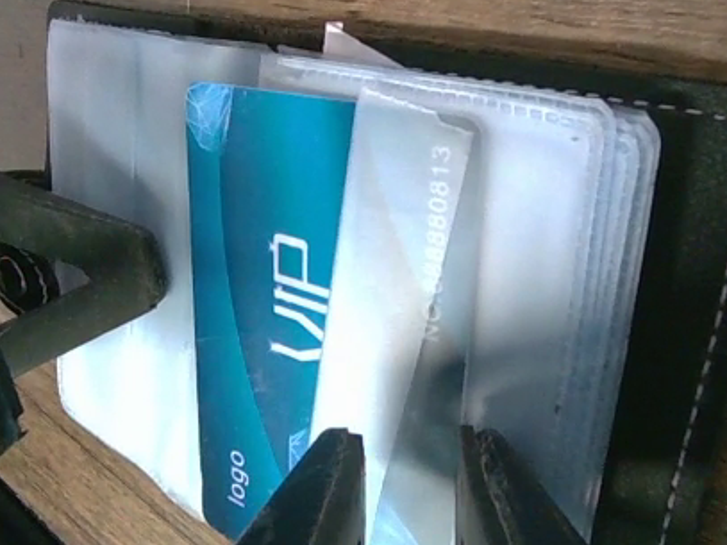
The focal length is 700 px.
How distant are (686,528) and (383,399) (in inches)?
1.67

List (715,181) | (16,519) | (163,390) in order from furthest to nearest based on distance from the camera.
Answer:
(16,519), (163,390), (715,181)

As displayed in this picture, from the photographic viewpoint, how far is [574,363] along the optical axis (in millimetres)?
82

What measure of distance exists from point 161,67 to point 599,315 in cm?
9.1

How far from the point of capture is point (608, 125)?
7.3cm

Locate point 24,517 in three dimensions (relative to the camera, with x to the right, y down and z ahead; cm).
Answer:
(-11.7, 8.4, 25.3)

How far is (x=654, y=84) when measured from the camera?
7.8 centimetres

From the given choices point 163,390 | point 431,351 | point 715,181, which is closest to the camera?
point 715,181

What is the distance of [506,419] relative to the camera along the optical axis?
90 mm

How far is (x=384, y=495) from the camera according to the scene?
0.107 m

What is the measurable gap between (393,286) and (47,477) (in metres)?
0.174

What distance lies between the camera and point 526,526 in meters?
0.067

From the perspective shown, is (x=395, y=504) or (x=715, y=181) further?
(x=395, y=504)

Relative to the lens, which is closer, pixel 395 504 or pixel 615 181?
pixel 615 181

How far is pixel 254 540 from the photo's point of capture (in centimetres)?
6.6

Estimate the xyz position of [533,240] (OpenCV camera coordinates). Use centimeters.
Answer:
(2.0, -0.4, 8.2)

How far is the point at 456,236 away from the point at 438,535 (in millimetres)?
45

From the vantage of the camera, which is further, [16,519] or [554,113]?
[16,519]

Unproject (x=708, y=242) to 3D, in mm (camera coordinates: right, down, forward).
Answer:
(38, -3, 75)

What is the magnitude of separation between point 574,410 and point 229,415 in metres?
0.067

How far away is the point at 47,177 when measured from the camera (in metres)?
0.173

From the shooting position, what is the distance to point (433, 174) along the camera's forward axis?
87mm

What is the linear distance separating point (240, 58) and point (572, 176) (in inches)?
2.39
